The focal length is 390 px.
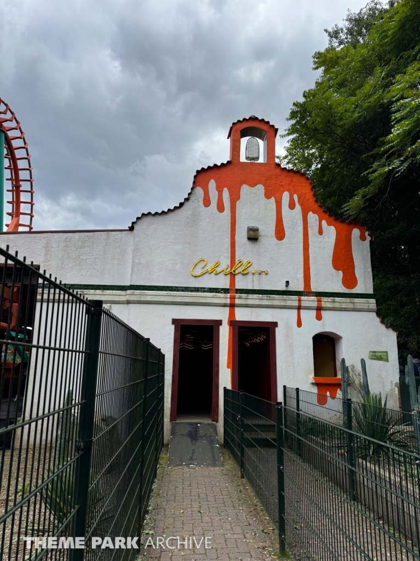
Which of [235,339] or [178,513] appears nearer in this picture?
[178,513]

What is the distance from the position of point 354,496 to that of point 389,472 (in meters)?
0.65

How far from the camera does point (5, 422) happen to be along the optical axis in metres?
1.21

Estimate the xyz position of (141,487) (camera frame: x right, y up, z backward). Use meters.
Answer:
(-0.78, -2.38, -4.44)

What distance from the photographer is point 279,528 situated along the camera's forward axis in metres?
4.31

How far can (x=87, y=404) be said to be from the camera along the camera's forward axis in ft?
7.10

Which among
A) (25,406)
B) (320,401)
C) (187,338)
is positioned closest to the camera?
(25,406)

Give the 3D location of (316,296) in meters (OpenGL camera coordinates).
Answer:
(3.01, -0.44, -10.91)

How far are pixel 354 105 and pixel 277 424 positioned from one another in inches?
479

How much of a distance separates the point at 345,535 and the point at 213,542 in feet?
8.02

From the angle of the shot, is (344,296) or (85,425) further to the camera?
(344,296)

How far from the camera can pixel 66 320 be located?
71.8 inches

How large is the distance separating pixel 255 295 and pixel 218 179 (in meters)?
3.63

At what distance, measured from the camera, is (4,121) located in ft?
54.5

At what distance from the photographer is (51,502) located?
170 centimetres

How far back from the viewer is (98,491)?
243cm

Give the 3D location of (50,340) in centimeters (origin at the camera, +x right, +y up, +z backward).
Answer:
(-68, -26, -165)

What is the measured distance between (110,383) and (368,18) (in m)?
23.6

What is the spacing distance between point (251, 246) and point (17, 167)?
12272mm

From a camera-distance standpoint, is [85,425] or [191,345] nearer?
[85,425]

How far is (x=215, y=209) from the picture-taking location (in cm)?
1134

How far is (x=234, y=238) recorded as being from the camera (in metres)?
11.1

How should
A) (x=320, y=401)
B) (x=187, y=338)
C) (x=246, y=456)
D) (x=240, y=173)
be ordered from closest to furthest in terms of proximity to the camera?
1. (x=246, y=456)
2. (x=320, y=401)
3. (x=240, y=173)
4. (x=187, y=338)
